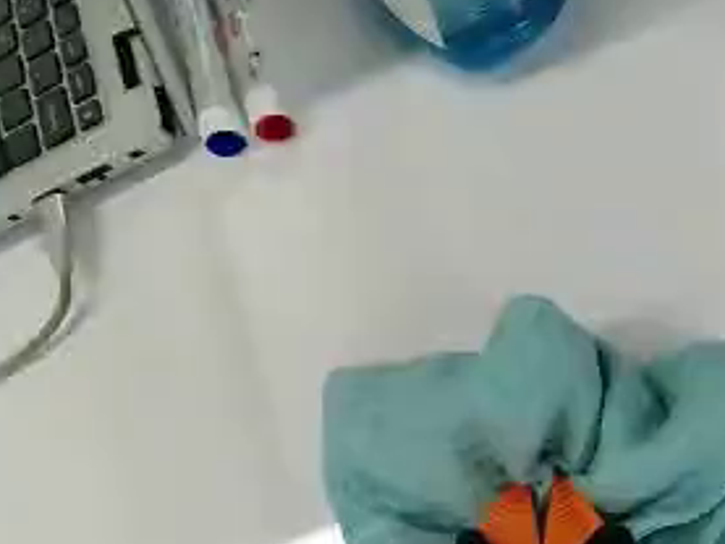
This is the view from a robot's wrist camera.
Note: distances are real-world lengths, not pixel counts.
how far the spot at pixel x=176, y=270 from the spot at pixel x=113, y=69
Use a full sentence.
The distance separating the spot at pixel x=176, y=270 and the spot at pixel x=113, y=69 is roughly 0.094 m.
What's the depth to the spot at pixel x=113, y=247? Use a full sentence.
The distance from the camera to the spot at pixel x=113, y=247 is 0.311 m.
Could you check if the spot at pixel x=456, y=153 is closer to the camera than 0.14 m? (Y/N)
N
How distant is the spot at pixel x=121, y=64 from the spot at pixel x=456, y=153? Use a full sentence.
In the real scene, the spot at pixel x=456, y=153 and the spot at pixel x=121, y=64 are separated by 0.152 m, point to point.
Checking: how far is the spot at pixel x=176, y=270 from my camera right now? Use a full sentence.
The distance from the camera to the spot at pixel x=176, y=270 is 0.292 m.
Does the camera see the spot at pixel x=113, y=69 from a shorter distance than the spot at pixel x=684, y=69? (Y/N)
N
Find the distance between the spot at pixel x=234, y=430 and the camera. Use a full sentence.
The depth at the spot at pixel x=234, y=430 is 0.255 m.
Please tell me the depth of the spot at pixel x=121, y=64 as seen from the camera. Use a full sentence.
The camera is separated from the spot at pixel x=121, y=64 by 0.321 m.
